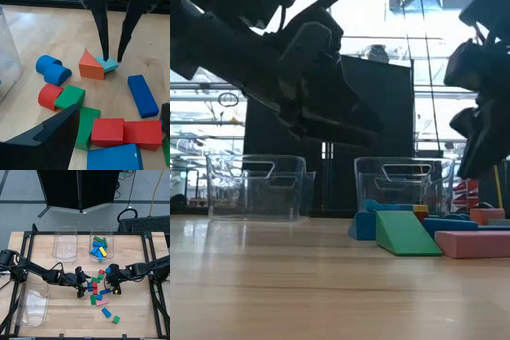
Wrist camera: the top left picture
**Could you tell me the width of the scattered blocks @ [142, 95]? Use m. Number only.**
0.027

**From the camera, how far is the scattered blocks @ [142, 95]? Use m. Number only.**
0.226

